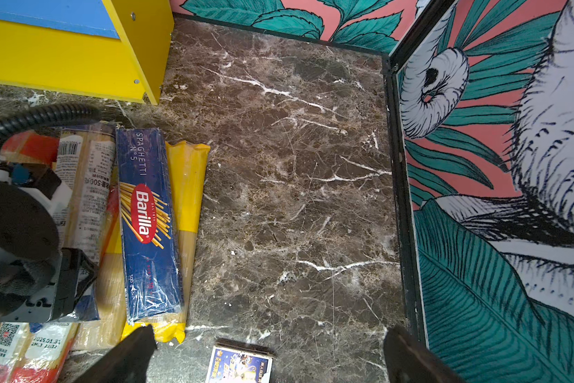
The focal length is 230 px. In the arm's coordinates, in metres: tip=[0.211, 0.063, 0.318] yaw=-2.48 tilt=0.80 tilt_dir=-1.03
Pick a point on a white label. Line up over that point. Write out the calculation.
White label: at (49, 341)
Spot straight below the gripper: (246, 300)
Error right in the picture ≈ -0.254 m
Error up in the picture ≈ -0.045 m
Picture right, in the arm's axes = (cos(yaw), sin(yaw)) = (cos(-2.48), sin(-2.48)) = (-0.789, -0.614)
Picture up, in the arm's axes = (-sin(yaw), cos(yaw)) = (0.614, -0.789)
Move = error right × picture right + error up × picture up = -0.254 × (-0.789, -0.614) + (-0.045) × (0.614, -0.789) = (0.173, 0.191) m
Goal = tip + move = (0.211, 0.063) + (0.173, 0.191) = (0.384, 0.254) m
Length of the move = √(0.173² + 0.191²) = 0.258 m
Already lined up (within 0.02 m)? 0.258 ≥ 0.02, so no
